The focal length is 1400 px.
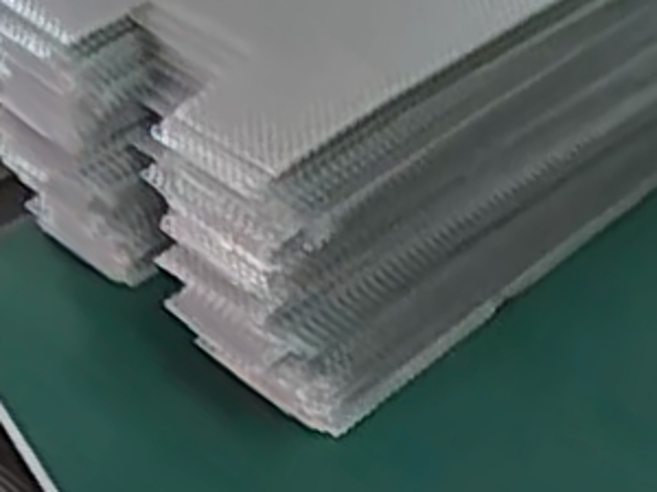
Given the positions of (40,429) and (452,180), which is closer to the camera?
(452,180)

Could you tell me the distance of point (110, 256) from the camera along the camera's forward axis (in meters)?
0.647

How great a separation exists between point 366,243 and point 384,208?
0.015 m

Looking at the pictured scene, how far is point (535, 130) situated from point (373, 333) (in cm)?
11.0

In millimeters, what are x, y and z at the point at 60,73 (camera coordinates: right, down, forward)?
(-111, -72, 597)

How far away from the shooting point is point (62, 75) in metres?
0.597

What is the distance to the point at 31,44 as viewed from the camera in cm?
60.9

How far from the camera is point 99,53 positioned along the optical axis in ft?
1.972

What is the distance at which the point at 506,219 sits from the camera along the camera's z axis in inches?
23.11

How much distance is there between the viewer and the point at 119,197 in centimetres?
63.4

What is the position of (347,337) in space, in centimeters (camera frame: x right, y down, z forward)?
(0.7, 3.6, 55.1)

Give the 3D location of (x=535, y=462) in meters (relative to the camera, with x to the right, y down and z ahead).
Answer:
(0.081, 0.085, 0.542)

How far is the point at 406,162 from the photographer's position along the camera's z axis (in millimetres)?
537

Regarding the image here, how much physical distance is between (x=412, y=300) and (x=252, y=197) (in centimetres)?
10.6

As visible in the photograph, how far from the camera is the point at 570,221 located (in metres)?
0.618

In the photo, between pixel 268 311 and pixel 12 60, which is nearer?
pixel 268 311

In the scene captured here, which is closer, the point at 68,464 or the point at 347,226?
the point at 347,226

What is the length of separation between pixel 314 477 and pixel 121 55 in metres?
0.198

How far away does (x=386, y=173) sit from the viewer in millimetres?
531

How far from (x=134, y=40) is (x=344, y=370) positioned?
6.70 inches

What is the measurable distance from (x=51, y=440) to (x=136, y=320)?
0.063 metres
